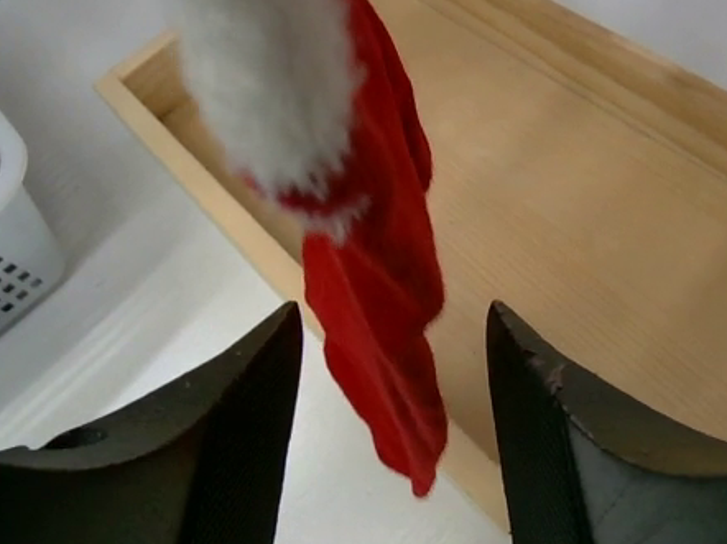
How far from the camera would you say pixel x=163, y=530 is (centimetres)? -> Looks like 6.5 centimetres.
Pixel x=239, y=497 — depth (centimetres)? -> Maybe 9.3 centimetres.
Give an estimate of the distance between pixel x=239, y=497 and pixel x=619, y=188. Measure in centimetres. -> It comes to 31.9 centimetres.
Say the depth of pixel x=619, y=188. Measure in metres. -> The depth is 0.355 metres.
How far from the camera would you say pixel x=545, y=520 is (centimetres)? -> 9.2 centimetres.
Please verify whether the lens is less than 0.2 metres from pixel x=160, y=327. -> No
